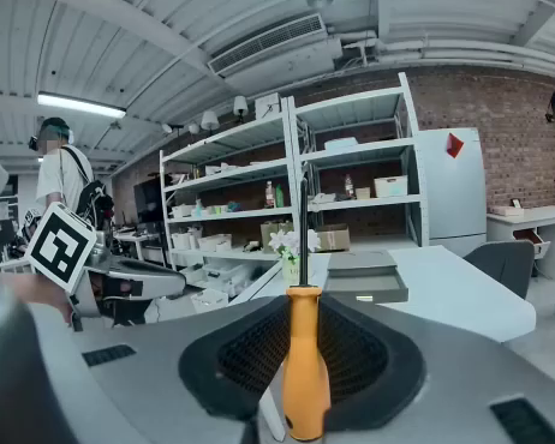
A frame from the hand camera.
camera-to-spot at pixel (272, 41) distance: 4.2 feet.
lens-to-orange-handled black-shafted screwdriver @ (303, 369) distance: 0.3 feet.
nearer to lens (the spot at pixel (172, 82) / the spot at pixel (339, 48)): The spot at pixel (339, 48).
